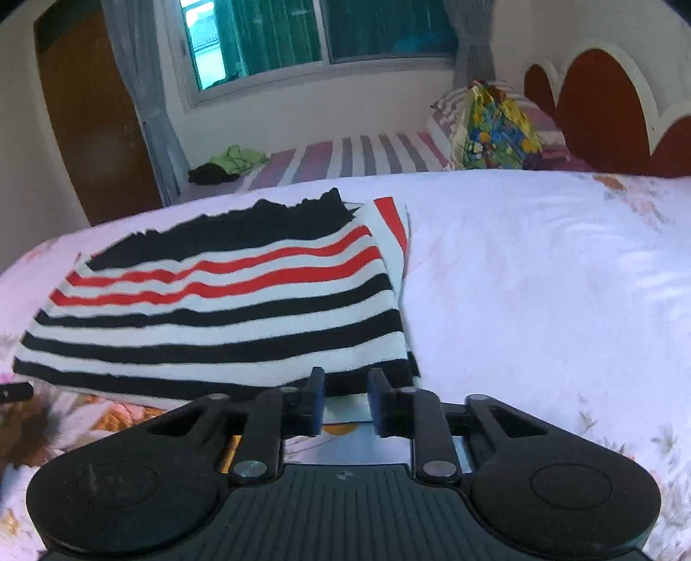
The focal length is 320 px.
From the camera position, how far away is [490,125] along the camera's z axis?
39.28 inches

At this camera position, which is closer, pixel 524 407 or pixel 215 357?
pixel 524 407

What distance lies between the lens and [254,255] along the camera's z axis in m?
0.292

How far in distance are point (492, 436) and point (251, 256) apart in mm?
267

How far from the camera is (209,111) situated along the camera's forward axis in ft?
5.018

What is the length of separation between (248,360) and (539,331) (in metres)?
0.206

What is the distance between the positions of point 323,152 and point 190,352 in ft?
4.843

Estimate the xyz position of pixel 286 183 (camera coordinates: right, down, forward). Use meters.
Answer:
(-0.235, -0.456, 1.212)

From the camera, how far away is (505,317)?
0.711ft

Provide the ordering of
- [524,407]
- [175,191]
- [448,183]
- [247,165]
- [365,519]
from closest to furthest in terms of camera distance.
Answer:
[365,519] → [524,407] → [448,183] → [247,165] → [175,191]

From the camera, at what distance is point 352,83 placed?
1.470m

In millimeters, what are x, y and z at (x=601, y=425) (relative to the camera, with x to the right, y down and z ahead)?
(161, 80, 143)

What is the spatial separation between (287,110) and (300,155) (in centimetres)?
34.6

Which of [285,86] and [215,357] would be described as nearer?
[215,357]

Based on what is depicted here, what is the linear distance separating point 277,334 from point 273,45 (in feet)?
6.134

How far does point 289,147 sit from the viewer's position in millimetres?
1685

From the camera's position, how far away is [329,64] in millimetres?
1425

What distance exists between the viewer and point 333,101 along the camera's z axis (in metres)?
1.534

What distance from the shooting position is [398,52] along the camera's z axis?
1.381m

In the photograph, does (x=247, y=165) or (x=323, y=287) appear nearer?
(x=323, y=287)

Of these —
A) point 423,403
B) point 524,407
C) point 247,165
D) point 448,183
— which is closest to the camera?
point 423,403

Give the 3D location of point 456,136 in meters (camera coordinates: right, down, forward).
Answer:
(0.434, -0.634, 1.097)

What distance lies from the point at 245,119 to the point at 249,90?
0.177 m
